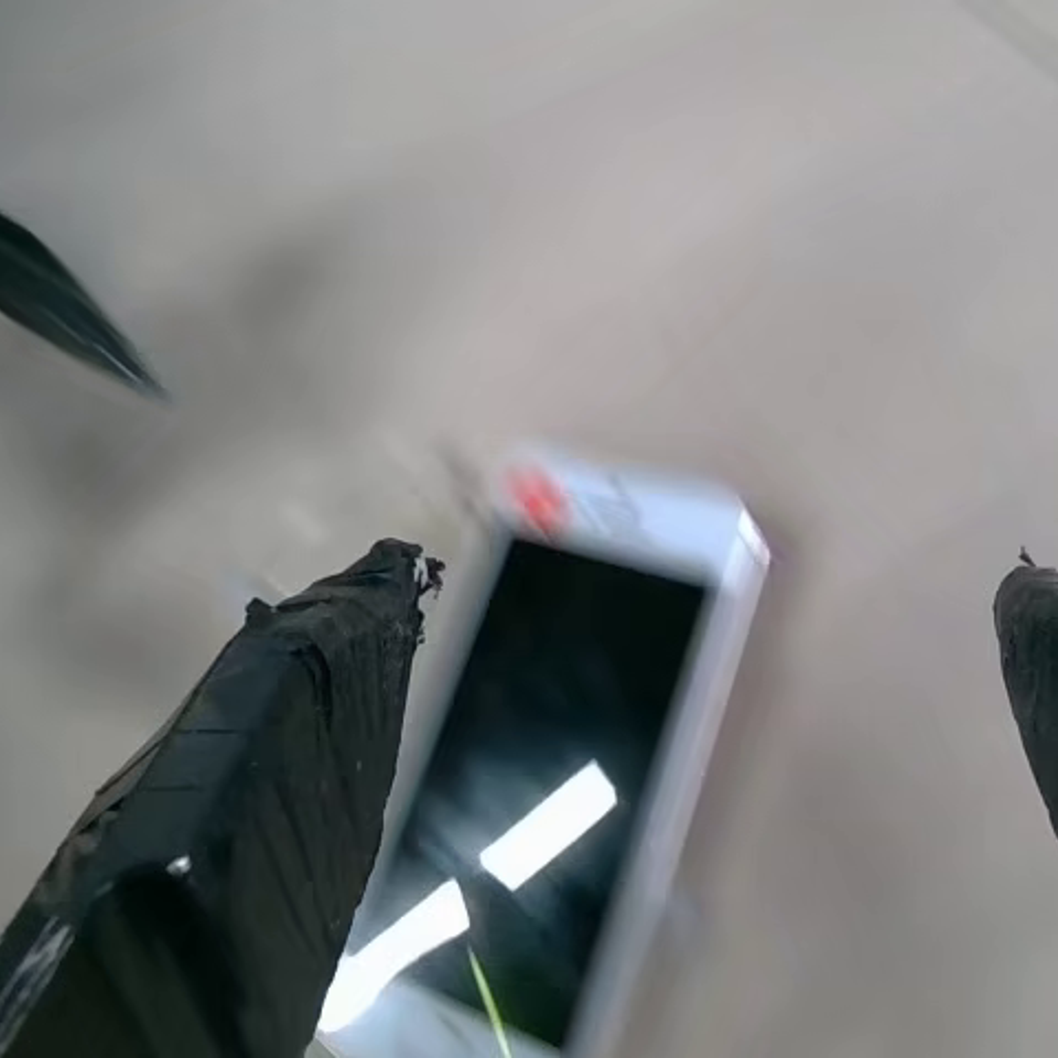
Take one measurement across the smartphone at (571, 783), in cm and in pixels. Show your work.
Real span ~ 5.2 cm
Edges: (426, 738), (689, 821)
Span in pixels = sqrt((689 - 426)**2 + (821 - 738)**2) = 276 px
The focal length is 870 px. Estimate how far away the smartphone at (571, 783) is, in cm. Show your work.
Depth = focal length * real span / span in pixels = 870 * 5.2 / 276 = 16.4 cm
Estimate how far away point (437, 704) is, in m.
0.166
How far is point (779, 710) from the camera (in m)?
0.147
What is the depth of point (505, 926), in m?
0.152
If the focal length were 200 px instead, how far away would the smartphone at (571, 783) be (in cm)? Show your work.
Depth = focal length * real span / span in pixels = 200 * 5.2 / 276 = 3.8 cm
